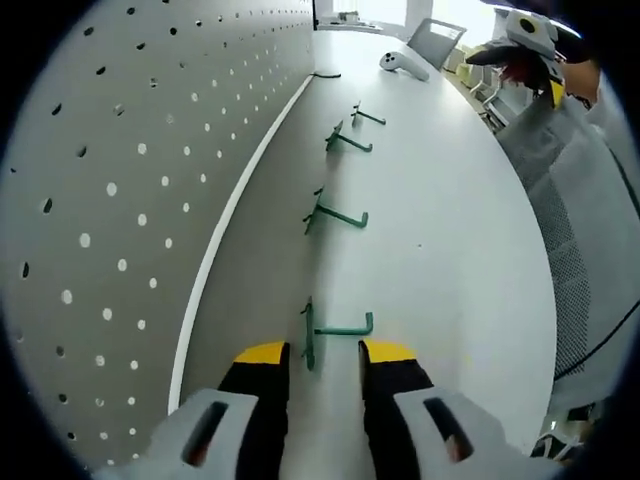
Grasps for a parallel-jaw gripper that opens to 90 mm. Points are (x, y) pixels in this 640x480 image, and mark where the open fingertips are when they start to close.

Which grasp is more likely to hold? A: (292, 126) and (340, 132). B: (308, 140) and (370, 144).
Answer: B

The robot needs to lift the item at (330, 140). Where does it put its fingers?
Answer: [[322, 137], [362, 139]]

